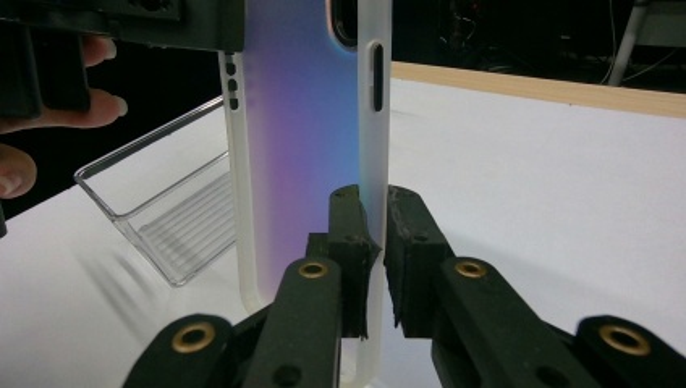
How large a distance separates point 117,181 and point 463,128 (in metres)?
0.372

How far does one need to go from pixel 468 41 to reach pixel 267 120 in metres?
1.925

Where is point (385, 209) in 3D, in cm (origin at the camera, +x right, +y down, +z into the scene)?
(1.2, 0.4, 9.6)

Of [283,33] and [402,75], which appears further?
[402,75]

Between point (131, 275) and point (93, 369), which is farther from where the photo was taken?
point (131, 275)

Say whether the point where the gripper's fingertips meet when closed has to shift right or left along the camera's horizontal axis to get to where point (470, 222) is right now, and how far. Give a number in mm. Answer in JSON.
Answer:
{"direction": "right", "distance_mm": 84}

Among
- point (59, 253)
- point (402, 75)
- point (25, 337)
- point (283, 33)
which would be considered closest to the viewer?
point (283, 33)

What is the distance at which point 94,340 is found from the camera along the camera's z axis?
23.2 centimetres

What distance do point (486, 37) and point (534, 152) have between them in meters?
1.712

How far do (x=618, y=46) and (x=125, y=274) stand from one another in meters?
1.860

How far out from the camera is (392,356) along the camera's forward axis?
19.1cm

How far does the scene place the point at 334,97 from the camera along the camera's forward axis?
0.444 ft

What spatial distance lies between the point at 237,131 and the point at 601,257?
22.6 centimetres

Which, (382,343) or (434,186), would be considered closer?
(382,343)

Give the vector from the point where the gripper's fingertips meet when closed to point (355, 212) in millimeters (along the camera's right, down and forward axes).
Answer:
(-6, -2, -22)

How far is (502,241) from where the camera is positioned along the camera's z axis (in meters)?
0.237

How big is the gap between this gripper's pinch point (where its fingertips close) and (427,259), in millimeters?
39

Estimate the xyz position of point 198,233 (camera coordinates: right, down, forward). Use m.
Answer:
(-0.121, 0.034, 0.295)

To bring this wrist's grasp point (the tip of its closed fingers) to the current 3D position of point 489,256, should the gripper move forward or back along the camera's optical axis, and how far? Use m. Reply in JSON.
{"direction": "forward", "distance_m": 0.117}

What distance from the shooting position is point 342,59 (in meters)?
0.126

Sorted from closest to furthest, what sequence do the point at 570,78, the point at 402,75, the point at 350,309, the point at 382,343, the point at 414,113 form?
the point at 350,309
the point at 382,343
the point at 414,113
the point at 402,75
the point at 570,78

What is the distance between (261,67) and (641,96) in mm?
423

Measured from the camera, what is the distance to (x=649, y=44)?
49.17 inches

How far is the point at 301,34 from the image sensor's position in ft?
0.429

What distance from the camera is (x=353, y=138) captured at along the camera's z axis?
0.135 m

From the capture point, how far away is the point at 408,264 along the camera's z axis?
0.076 m

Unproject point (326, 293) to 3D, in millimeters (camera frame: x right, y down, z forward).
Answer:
(-3, 18, 64)
